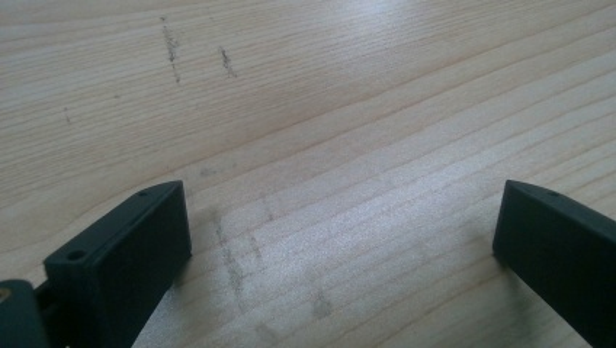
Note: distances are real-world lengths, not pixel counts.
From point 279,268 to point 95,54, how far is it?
125 mm

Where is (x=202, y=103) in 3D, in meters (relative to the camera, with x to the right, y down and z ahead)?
(-0.043, -0.029, 0.128)

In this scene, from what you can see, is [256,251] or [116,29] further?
[116,29]

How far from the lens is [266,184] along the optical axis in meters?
0.114

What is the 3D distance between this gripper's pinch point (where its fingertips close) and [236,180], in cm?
3.6

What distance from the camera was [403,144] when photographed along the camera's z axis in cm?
12.1

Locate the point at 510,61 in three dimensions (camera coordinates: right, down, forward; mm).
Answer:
(90, -50, 139)

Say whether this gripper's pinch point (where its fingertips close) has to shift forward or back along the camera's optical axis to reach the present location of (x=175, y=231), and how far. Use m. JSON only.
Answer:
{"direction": "back", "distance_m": 0.034}

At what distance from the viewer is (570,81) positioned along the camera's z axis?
0.134m

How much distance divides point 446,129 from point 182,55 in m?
0.116

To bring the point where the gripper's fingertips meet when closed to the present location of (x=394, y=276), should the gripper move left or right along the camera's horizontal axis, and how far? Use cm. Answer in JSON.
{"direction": "right", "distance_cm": 1.8}

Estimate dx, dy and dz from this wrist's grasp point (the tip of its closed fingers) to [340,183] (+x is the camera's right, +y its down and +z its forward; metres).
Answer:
(0.002, -0.004, 0.001)

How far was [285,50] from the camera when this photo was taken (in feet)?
0.459

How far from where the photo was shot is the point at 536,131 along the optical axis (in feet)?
0.407

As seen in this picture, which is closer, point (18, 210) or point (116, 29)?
point (18, 210)

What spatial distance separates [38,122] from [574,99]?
0.715 feet

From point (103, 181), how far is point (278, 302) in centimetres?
7.6

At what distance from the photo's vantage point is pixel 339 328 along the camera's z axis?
94 mm

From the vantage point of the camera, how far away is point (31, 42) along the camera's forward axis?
0.141 metres

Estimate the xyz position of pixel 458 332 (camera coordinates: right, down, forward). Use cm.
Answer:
(4.5, 4.8, 9.4)

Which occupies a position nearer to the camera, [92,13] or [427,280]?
[427,280]

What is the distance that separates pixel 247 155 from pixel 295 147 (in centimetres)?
1.8

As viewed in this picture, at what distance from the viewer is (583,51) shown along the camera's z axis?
0.464 ft

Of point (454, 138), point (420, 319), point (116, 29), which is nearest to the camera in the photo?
point (420, 319)

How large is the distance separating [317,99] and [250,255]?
0.067 meters

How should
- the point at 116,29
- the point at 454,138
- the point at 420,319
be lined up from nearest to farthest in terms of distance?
1. the point at 420,319
2. the point at 454,138
3. the point at 116,29

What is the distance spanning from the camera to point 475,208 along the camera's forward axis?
0.111m
